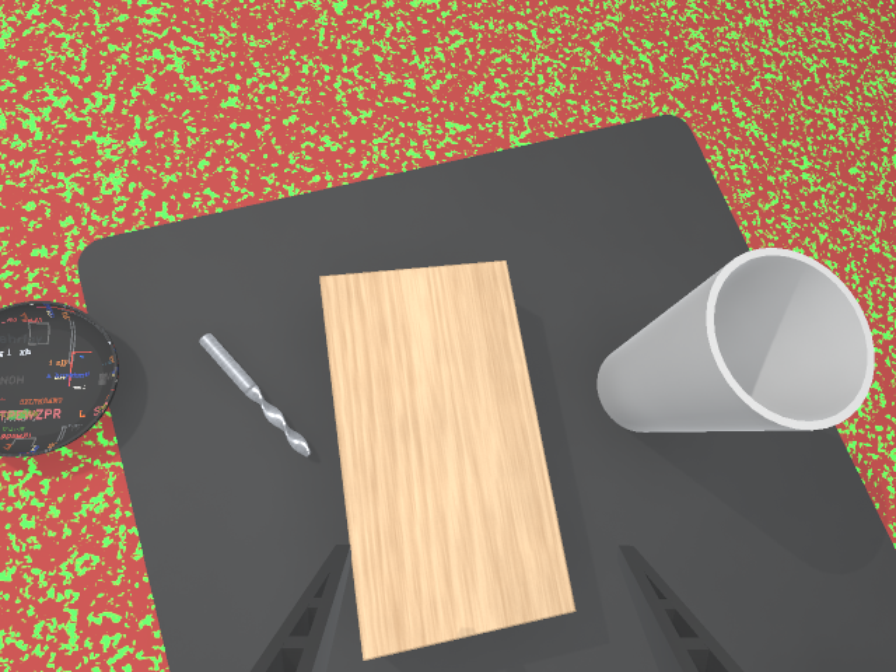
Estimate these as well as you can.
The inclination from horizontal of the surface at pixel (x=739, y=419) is 85°.
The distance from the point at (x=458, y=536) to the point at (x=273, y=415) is 102 mm.
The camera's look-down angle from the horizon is 71°.
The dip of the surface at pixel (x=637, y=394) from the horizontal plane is 85°.
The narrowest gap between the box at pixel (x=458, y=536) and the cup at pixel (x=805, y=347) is 46 mm.
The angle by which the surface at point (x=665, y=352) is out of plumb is 5°.
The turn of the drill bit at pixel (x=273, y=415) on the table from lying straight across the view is 46°.
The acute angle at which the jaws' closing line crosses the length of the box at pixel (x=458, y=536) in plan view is 80°.
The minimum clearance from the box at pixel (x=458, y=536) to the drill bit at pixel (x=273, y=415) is 12 mm.
